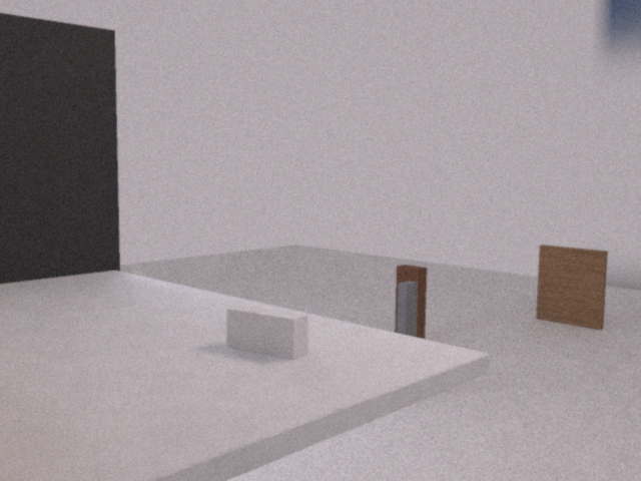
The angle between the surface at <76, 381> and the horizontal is 0°.
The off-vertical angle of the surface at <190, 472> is 1°.
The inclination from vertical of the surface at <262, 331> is 0°.
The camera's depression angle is 7°.
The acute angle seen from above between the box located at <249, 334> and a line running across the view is 33°.
